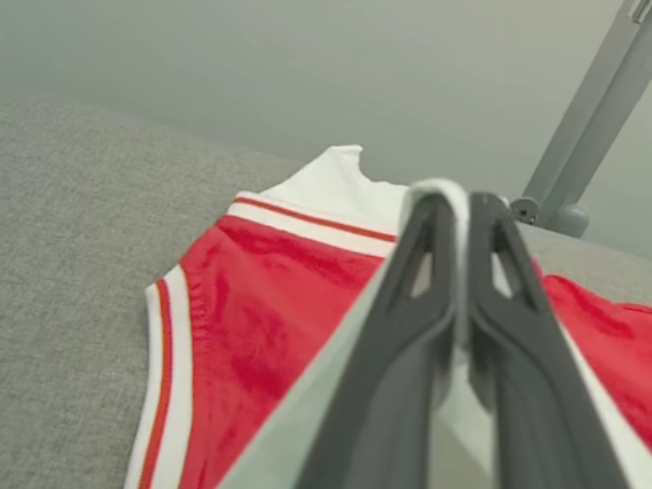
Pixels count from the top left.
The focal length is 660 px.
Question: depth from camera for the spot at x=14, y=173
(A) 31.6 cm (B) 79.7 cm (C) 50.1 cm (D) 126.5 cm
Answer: A

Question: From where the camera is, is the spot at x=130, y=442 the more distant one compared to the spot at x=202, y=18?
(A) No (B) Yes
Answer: A

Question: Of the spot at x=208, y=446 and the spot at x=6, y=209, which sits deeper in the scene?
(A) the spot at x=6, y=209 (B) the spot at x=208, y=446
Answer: A

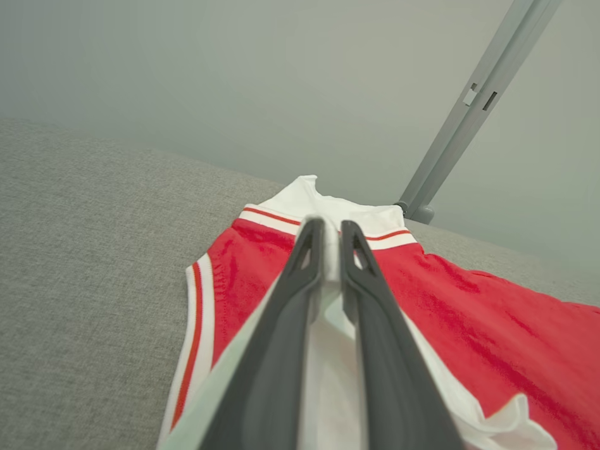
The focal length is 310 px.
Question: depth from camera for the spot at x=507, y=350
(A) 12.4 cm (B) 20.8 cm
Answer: B

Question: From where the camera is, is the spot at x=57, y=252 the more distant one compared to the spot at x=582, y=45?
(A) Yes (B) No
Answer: B

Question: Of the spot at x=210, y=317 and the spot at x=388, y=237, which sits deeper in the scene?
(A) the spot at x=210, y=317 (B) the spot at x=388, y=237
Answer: B

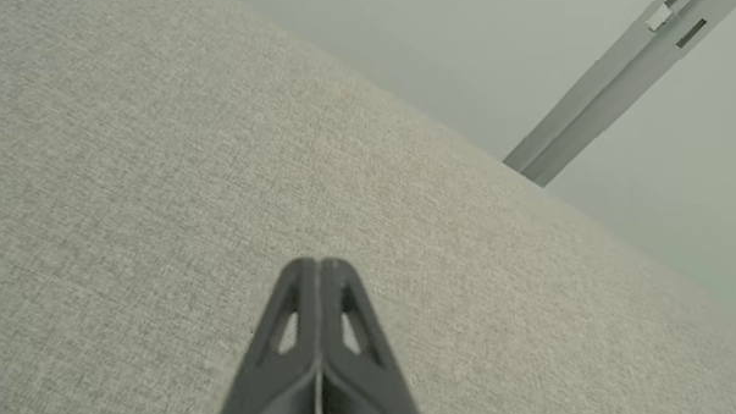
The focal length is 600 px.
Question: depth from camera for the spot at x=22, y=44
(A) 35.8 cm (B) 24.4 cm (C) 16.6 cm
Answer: B

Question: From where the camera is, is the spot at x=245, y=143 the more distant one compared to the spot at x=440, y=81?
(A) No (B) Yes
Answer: A

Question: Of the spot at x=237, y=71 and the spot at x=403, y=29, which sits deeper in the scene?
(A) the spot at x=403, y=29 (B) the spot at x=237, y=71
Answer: A

